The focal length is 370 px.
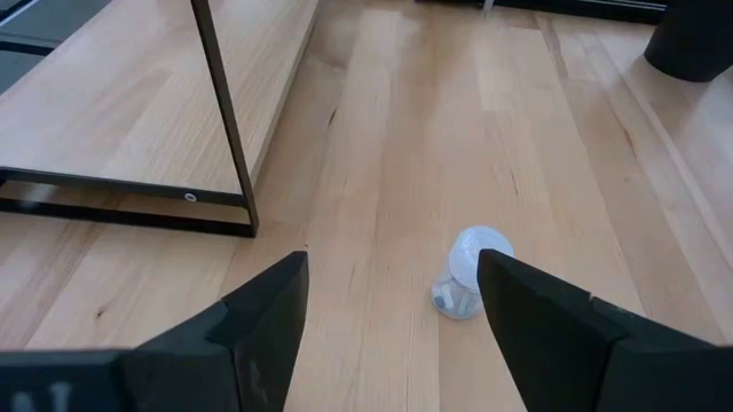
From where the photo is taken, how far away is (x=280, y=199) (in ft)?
0.94

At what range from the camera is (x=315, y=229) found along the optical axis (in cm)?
27.1

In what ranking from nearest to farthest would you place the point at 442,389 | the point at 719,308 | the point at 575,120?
the point at 442,389 → the point at 719,308 → the point at 575,120

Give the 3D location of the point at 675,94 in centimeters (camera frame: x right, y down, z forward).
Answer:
(35.2, -12.6, 41.9)

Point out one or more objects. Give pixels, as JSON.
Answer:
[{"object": "white-capped bottle", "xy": [469, 272]}]

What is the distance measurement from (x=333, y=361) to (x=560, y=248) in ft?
0.61

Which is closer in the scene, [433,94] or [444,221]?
[444,221]

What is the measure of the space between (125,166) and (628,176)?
0.40 metres

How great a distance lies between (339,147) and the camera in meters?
0.33

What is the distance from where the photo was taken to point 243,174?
224 millimetres

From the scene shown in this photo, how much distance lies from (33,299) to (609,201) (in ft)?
1.39

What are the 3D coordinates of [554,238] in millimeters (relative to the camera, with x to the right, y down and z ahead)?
(144, 26, 282)

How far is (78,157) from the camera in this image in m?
0.24

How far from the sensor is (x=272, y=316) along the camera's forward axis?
7.2cm

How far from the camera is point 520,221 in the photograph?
0.29 metres

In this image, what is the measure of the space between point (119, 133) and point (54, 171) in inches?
1.77

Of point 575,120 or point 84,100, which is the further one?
point 575,120

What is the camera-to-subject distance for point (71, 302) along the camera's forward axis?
225mm
